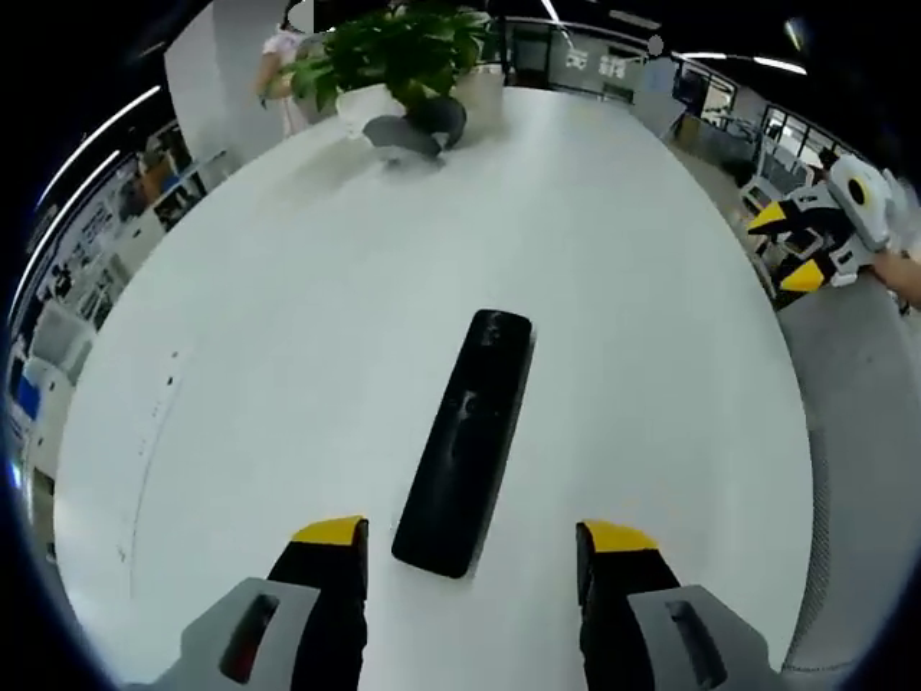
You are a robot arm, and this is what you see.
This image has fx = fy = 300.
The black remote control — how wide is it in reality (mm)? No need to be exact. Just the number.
39
